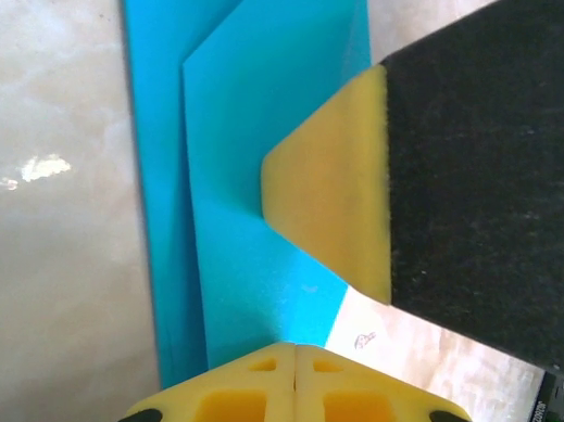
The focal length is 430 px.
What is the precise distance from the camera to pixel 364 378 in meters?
0.074

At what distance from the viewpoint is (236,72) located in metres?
0.104

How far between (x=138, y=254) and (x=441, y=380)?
176mm

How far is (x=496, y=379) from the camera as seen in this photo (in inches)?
10.79

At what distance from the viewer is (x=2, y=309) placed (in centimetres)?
6.9

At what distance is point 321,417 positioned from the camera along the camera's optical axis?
2.45 inches

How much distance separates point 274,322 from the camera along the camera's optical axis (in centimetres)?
11.3

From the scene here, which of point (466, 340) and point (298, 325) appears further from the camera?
point (466, 340)

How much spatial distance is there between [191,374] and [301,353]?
2.9 centimetres

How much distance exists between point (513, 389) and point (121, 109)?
338 mm

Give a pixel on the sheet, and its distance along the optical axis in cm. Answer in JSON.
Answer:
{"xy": [246, 163], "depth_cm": 10.6}

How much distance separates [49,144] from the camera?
7.3 centimetres

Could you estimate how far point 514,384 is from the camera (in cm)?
31.0

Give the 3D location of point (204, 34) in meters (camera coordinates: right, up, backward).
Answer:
(-0.017, 0.040, -0.096)

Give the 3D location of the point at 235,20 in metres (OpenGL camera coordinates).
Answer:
(-0.011, 0.046, -0.103)

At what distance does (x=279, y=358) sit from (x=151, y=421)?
0.028 metres

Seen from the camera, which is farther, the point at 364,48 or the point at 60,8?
the point at 364,48

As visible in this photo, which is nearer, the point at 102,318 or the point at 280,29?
the point at 102,318
